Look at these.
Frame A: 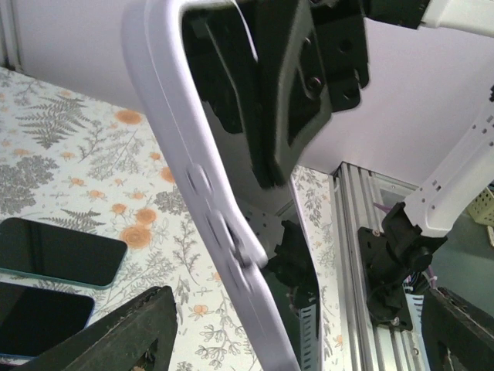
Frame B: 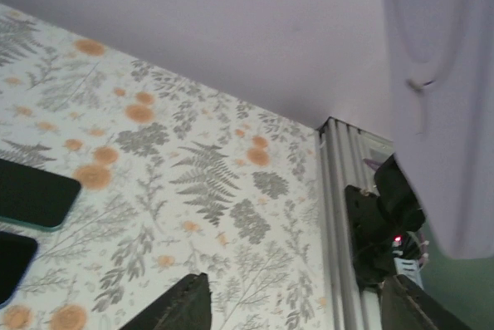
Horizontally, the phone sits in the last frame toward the left.
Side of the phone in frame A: left.
